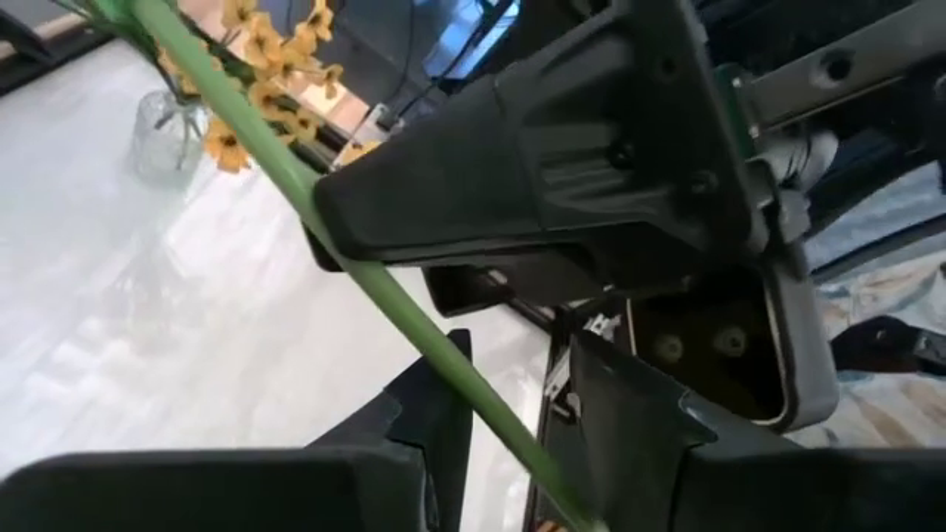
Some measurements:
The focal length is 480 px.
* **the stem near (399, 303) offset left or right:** 2.4 cm to the left
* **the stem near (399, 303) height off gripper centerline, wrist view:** 2.1 cm up
